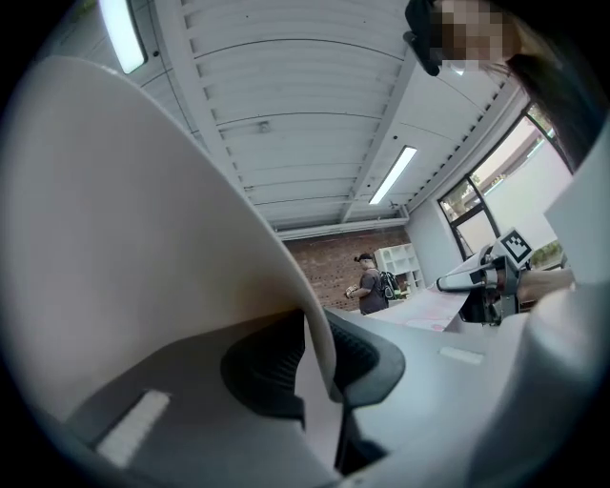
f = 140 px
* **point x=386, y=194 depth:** 2.80 m
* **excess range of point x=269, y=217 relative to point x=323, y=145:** 1.35 m
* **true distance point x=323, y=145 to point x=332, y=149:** 0.14 m
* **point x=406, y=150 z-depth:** 1.34 m
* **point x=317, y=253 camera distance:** 3.22 m
